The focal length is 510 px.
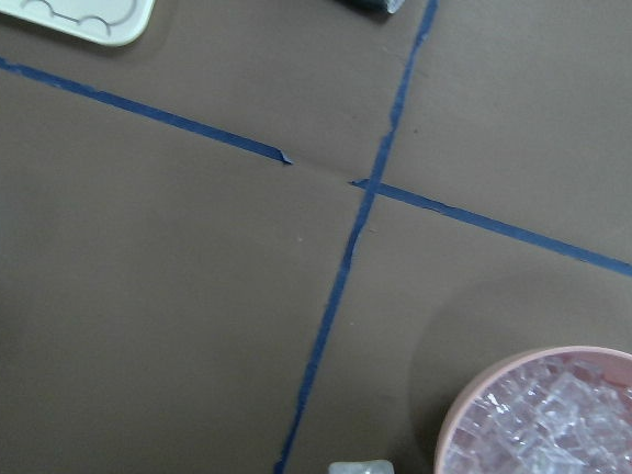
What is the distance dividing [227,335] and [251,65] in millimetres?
240

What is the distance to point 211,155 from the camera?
45.1 cm

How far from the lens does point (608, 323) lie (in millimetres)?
437

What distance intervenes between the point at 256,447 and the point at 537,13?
1.490 feet

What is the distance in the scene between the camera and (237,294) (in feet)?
1.467

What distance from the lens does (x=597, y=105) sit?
17.41 inches

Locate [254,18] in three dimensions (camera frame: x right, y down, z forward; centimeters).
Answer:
(-5.5, -19.6, 45.3)

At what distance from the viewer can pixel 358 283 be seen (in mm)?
444

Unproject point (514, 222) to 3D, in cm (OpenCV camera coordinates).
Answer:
(17.3, -1.3, 44.2)

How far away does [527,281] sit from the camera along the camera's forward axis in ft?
1.444

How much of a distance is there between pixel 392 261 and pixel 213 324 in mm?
166

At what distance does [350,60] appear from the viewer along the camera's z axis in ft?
1.474

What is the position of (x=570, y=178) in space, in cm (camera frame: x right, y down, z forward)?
(22.2, -5.1, 44.1)

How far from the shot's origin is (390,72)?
1.471 ft

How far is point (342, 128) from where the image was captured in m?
0.448

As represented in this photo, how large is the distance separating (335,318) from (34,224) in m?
0.281

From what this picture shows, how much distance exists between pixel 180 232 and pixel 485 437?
302mm

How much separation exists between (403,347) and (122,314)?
0.816 ft
